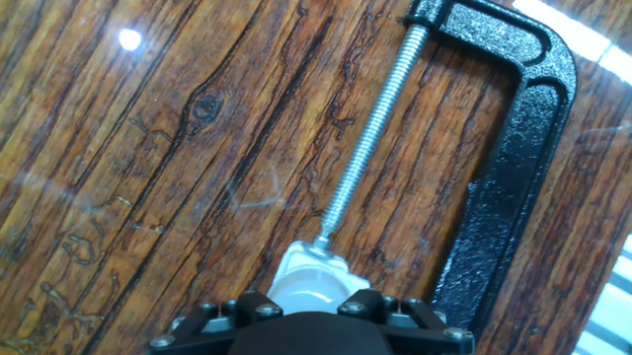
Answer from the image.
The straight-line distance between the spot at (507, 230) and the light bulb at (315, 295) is 171 mm.
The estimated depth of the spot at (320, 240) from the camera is 311 mm.
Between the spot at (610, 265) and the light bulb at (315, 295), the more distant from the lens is the spot at (610, 265).
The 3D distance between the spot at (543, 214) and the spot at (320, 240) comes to 165 mm.
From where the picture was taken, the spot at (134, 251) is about 332 mm away.
